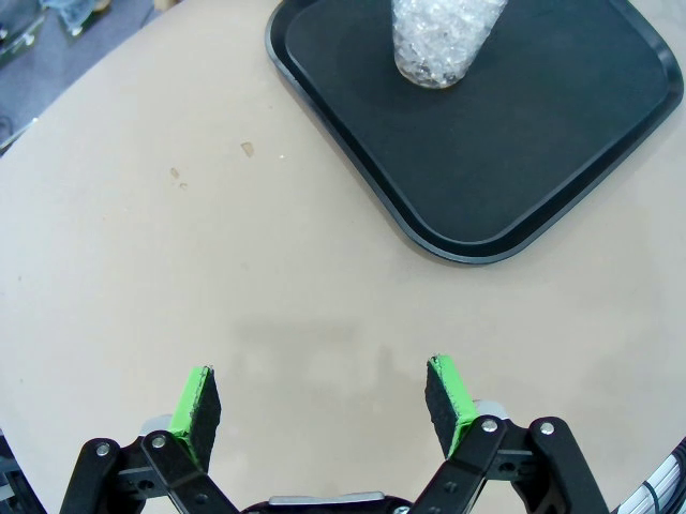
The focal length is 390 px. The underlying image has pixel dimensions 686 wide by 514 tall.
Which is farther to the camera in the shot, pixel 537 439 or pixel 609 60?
pixel 609 60

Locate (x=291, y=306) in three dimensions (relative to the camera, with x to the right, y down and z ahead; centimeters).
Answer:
(-2.8, 2.7, 25.1)

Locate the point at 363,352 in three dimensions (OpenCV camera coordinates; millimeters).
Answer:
(19, 56, 243)

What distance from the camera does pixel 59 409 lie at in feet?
0.839

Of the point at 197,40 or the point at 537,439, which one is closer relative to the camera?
the point at 537,439

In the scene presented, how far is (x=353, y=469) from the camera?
0.769 ft

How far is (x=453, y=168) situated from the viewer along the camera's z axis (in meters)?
0.246

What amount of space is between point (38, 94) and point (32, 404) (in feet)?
5.947

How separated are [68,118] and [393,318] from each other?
0.339 m

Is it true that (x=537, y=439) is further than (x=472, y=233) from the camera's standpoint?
No

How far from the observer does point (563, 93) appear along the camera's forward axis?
0.243 m

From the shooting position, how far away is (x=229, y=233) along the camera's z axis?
0.260 metres

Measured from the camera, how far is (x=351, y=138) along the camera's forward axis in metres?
0.255

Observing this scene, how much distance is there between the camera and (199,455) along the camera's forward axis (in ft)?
0.333

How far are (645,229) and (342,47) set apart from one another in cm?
27.5

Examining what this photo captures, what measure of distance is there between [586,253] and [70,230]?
402 millimetres

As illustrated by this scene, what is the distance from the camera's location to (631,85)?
9.43 inches

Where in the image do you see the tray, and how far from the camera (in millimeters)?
(483, 161), 245 millimeters
